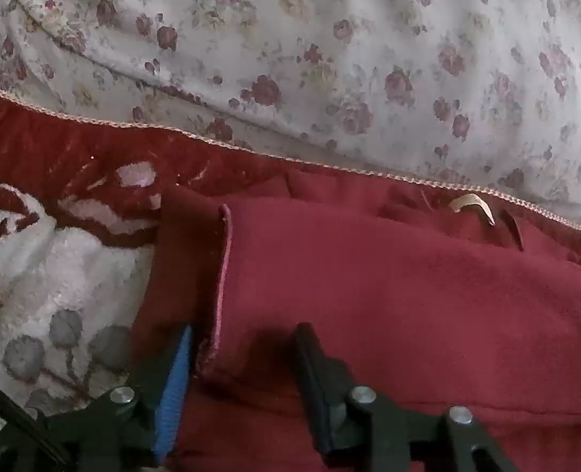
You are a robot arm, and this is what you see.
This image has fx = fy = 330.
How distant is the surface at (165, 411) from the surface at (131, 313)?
Roughly 92 millimeters.
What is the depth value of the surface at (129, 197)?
Roughly 197 millimeters.
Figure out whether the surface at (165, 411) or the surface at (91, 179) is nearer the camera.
The surface at (165, 411).
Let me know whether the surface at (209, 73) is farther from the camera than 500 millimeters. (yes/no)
No.
